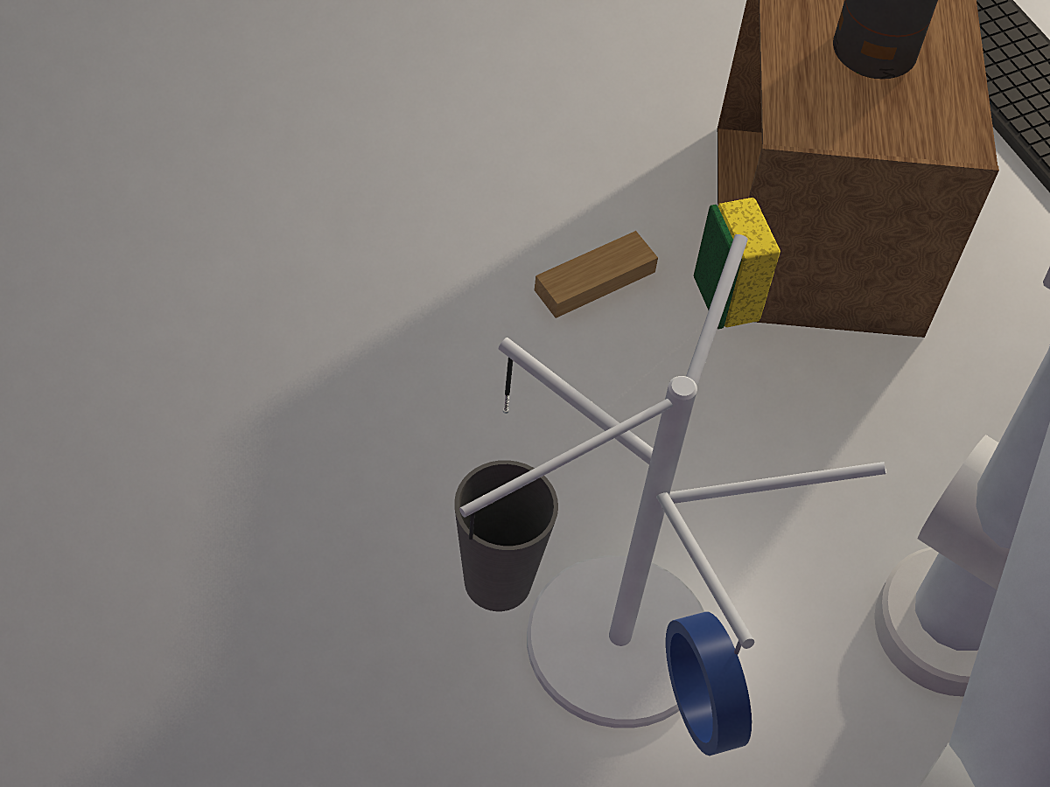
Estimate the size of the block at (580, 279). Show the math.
Actual size: about 12.2 cm
Opposite edges: (541, 298), (650, 248)
Apparent size = sqrt((650 - 541)^2 + (298 - 248)^2) = 120 px
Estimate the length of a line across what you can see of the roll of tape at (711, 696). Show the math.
Actual size: about 9.1 cm
Opposite edges: (689, 616), (727, 750)
Apparent size = sqrt((727 - 689)^2 + (750 - 616)^2) = 139 px
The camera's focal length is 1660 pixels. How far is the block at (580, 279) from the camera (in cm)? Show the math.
Distance = focal length * actual size / apparent size = 1660 * 12.2 / 120 = 168.8 cm
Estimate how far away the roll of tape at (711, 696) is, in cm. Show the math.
Distance = focal length * actual size / apparent size = 1660 * 9.1 / 139 = 108.7 cm
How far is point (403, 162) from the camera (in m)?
1.696
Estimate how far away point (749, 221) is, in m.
1.226
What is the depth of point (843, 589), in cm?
144.9
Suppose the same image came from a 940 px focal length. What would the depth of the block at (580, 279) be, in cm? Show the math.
Distance = focal length * actual size / apparent size = 940 * 12.2 / 120 = 95.6 cm
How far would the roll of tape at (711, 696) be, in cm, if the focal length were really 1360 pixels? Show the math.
Distance = focal length * actual size / apparent size = 1360 * 9.1 / 139 = 89.0 cm
